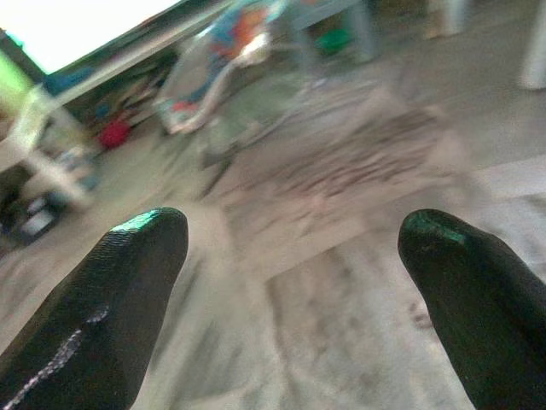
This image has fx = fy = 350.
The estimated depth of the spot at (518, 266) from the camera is three inches.
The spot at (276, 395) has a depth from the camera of twenty-nine inches.
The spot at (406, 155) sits thirty-nine inches from the camera.
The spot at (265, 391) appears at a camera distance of thirty inches.
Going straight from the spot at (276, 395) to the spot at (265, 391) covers one inch.
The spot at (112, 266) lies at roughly three inches from the camera.
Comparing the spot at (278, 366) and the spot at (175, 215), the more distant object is the spot at (278, 366).
